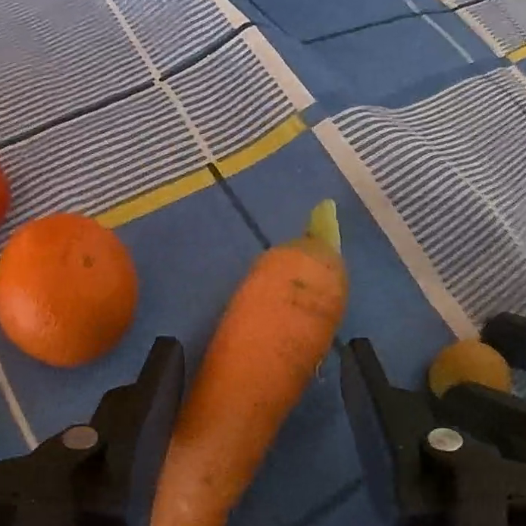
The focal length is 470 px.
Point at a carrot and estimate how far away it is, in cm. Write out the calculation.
Pixel: (274, 333)
Opposite edges: (198, 372), (286, 415)
Size in pixels = sqrt((286 - 198)^2 + (415 - 372)^2) = 98 px
Real size: about 2.4 cm
Depth = focal length * real size / size in pixels = 470 * 2.4 / 98 = 11.5 cm
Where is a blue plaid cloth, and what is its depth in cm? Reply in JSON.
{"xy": [186, 45], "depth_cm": 17.6}
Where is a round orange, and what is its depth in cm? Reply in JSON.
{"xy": [64, 274], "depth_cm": 10.3}
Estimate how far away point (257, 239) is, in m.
0.15
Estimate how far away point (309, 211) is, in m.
0.16
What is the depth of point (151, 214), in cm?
14.9
